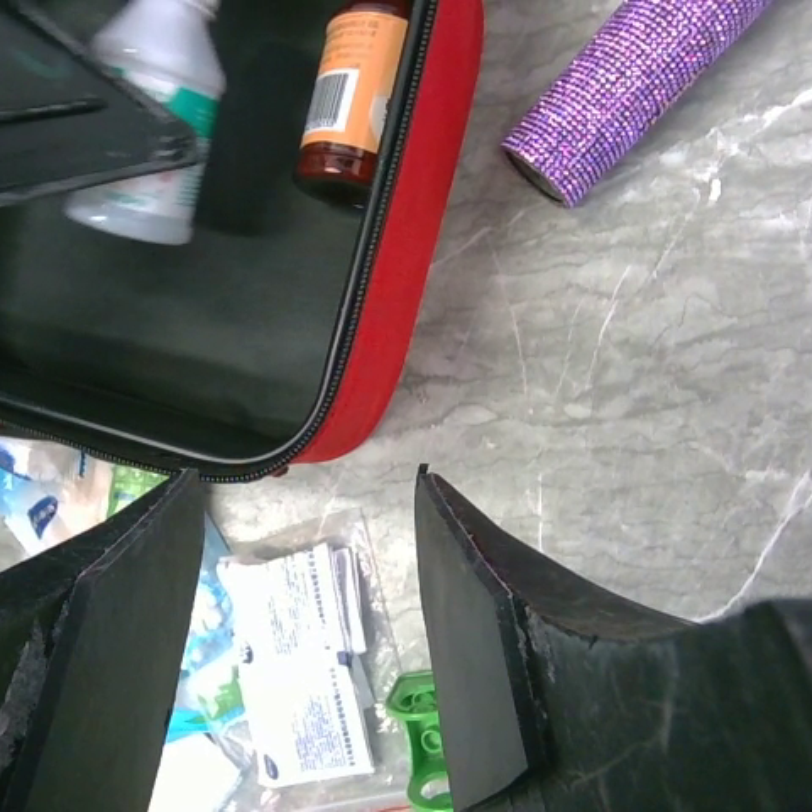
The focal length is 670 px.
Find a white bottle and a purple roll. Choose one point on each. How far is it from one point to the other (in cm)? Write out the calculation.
White bottle: pixel (158, 43), depth ≈ 22.0 cm
Purple roll: pixel (653, 46), depth ≈ 22.1 cm
Difference across the image ≈ 16.6 cm
Depth difference = 22.1 − 22.0 = 0.1 cm
Total distance = √(difference across the image² + depth difference²) = √(16.6² + 0.1²) = 16.6 cm
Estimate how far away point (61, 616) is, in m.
0.07
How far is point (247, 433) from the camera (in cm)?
27.6
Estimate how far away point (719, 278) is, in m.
0.24
